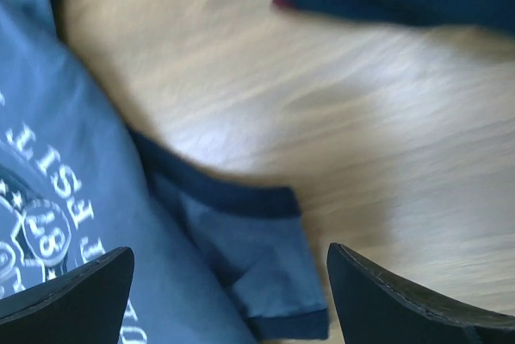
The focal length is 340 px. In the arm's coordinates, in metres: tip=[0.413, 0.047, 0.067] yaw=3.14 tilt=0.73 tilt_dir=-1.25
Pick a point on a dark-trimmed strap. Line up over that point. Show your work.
Dark-trimmed strap: at (257, 251)
Going straight down, the gripper lands at: (248, 234)
Error right in the picture ≈ 0.005 m
Error up in the picture ≈ -0.009 m
Picture right, in the arm's axes = (cos(yaw), sin(yaw)) = (cos(3.14), sin(3.14)) = (-1.000, 0.002)
Picture up, in the arm's axes = (-sin(yaw), cos(yaw)) = (-0.002, -1.000)
Move = error right · picture right + error up · picture up = 0.005 · (-1.000, 0.002) + (-0.009) · (-0.002, -1.000) = (-0.005, 0.009) m
Target = tip + move = (0.413, 0.047) + (-0.005, 0.009) = (0.408, 0.056) m
Distance to move = √((-0.005)² + 0.009²) = 0.010 m
Lined up before the move (within 0.02 m)? 0.010 < 0.02, so yes
